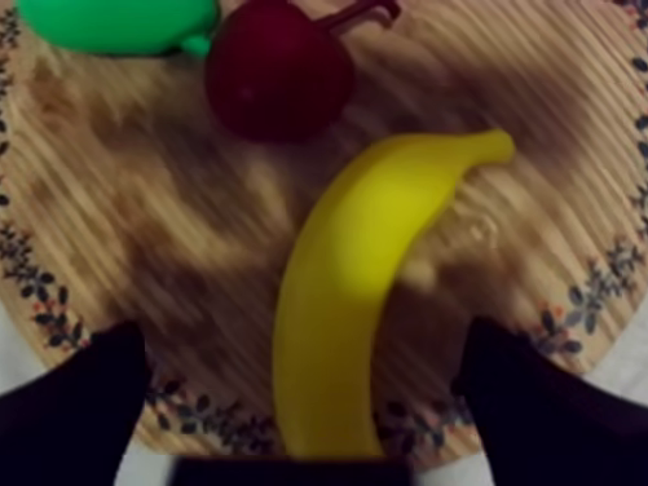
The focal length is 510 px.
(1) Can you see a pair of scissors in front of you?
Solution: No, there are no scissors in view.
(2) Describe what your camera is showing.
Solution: A yellow banana, a dark red fruit with a stem and part of a bright green object lie on a wood-patterned surface with a leafy border, with dark gripper fingers at the lower edges.
(3) What depth would a depth sensor at the camera report for the small red fruit at pixel (x=276, y=79)?
Solution: about 5.4 inches
(4) quick q: pixel (x=67, y=265) under 10 inches from the cam? Yes or no?
Solution: yes
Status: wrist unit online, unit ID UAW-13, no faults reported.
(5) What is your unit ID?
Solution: My unit ID is UAW-13.
(6) Which of pixel (x=358, y=388) and pixel (x=108, y=248) is the camera farther from?
Solution: pixel (x=108, y=248)
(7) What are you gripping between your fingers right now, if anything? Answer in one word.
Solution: Nothing
(8) How much distance separates the camera from pixel (x=326, y=299)?
Solution: about 5.5 inches
